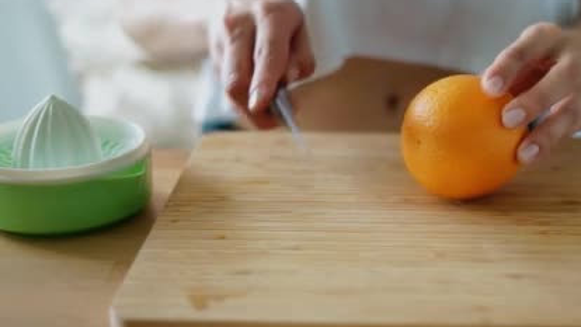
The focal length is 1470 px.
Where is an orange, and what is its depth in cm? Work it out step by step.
Position in the image: (458, 139)
Endpoints: (427, 86), (490, 192)
Apparent size = sqrt((490 - 427)^2 + (192 - 86)^2) = 123 px
Physical size ≈ 7.7 cm
Distance = focal length * physical size / apparent size = 1470 * 7.7 / 123 = 92.0 cm
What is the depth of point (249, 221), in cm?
91.4
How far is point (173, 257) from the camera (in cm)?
86.9
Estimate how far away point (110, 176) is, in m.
0.918
